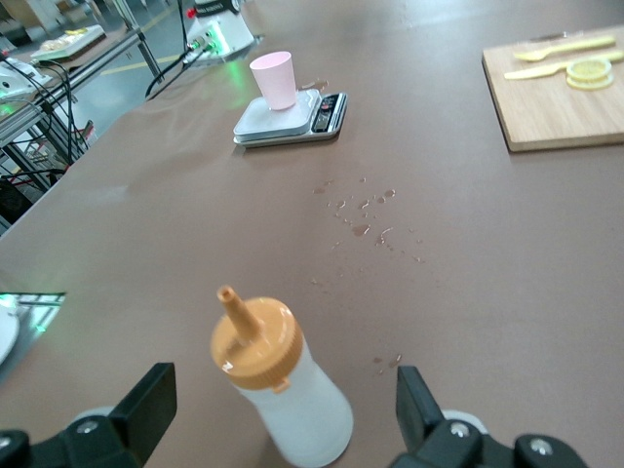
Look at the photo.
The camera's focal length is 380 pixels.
Compared with the jaws, is the bottle on the left or the right?
A. left B. right
A
Looking at this photo, what's the depth of the bottle?
A. 8.4 inches B. 26.6 inches C. 47.3 inches D. 14.9 inches
A
